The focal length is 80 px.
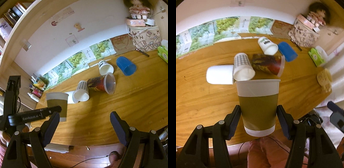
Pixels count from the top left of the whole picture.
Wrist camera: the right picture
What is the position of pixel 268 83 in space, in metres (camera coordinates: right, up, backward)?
(0.010, 0.000, -0.090)

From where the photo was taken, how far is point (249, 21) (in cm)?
36.3

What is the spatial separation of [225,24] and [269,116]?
49.0 centimetres

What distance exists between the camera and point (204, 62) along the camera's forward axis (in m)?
0.28

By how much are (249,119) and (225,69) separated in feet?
0.60

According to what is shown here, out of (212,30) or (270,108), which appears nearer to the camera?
(270,108)

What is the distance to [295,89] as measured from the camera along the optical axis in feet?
1.09

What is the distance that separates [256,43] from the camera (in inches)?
15.20

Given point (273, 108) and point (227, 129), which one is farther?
point (273, 108)

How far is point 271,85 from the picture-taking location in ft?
0.30

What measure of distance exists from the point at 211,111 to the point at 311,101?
17.28 inches

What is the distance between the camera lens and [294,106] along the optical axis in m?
0.30

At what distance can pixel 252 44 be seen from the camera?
1.227 ft

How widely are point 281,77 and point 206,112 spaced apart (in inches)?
12.69

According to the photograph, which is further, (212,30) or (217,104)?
(212,30)

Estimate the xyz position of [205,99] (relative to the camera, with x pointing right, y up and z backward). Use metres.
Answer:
(-0.190, -0.051, -0.228)

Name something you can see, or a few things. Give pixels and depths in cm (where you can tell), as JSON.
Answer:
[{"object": "table", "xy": [187, 103]}, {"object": "upright cup", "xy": [258, 105], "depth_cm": 9.1}]

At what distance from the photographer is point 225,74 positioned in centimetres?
22.5
